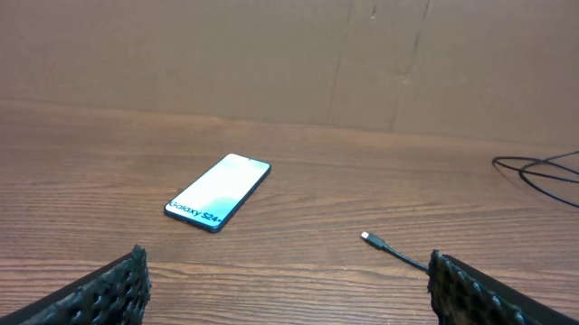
- Operator check: the phone left or right of TCP?
Options: right | left
- left
- Approach-axis distance from fingertips to the phone, please.
Options: 54.2 centimeters | 22.9 centimeters | 35.2 centimeters
- 22.9 centimeters
